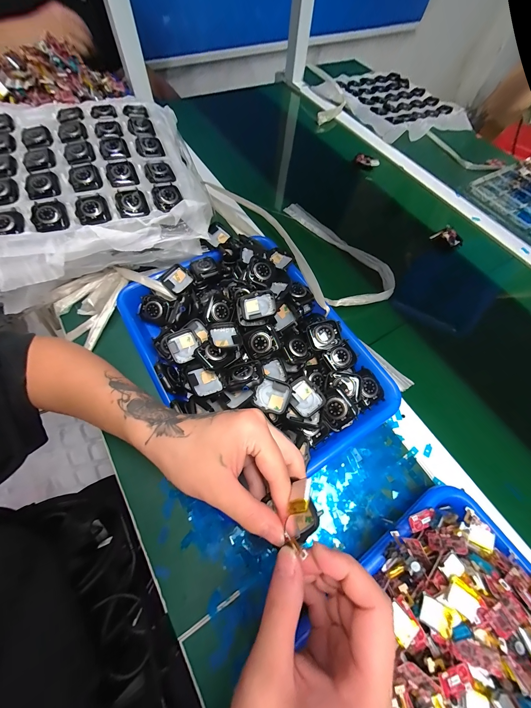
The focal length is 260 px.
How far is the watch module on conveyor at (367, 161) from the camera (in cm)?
57.3
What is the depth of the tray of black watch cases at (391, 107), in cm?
74.1
